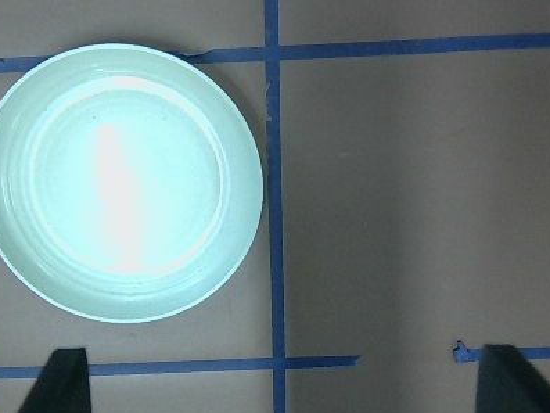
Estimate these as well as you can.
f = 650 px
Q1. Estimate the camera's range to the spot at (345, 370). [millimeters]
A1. I'd say 518 mm.

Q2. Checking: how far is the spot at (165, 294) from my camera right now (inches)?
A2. About 18.7 in.

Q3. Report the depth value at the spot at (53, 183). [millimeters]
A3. 456 mm from the camera.

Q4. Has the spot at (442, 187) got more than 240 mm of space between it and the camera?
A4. yes

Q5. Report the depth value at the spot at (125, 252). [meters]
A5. 0.472 m.

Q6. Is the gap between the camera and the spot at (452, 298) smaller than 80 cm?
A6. yes

